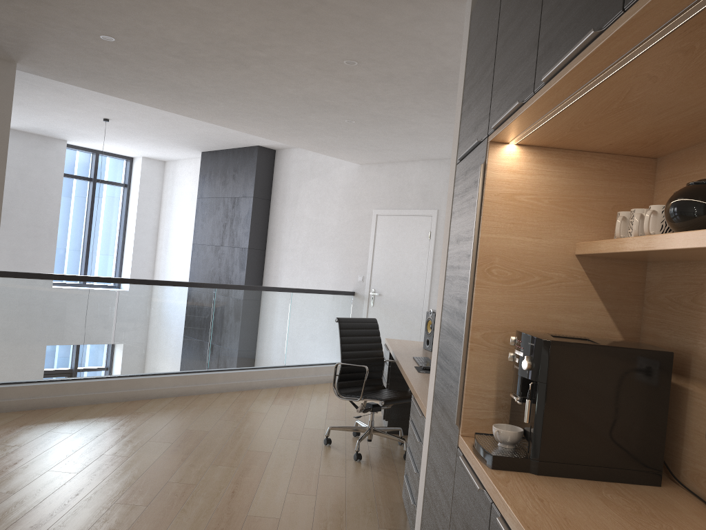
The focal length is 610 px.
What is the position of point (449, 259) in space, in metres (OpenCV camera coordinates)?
(0.42, -0.03, 2.68)

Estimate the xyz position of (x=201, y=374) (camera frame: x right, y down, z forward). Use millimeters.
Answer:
(-1497, 1081, 6048)

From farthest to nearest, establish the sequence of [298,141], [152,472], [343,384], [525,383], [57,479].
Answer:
1. [298,141]
2. [343,384]
3. [152,472]
4. [57,479]
5. [525,383]

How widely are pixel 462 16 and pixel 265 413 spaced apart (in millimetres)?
3851

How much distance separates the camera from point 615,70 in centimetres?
132

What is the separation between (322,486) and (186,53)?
2.95 metres

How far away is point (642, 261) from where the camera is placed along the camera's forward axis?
6.98ft

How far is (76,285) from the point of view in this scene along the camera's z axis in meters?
5.22

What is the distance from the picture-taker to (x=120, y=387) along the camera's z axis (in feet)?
17.9

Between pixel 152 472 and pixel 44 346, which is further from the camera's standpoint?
pixel 44 346

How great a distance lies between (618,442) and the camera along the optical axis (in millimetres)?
1764

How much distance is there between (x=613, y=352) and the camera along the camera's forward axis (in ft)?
5.79

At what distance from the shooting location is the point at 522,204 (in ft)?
6.97

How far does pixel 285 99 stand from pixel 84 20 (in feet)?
5.59

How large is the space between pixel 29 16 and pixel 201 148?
5.77 meters

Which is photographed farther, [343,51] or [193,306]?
[193,306]

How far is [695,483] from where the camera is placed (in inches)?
68.1

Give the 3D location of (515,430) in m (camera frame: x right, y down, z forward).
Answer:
(0.51, 0.52, 1.93)

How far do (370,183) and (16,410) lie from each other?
452 centimetres

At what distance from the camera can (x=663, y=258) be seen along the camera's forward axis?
1856 mm

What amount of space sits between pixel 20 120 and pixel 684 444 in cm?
922

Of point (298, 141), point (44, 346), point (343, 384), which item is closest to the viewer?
point (343, 384)

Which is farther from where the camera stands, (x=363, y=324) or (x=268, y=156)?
(x=268, y=156)
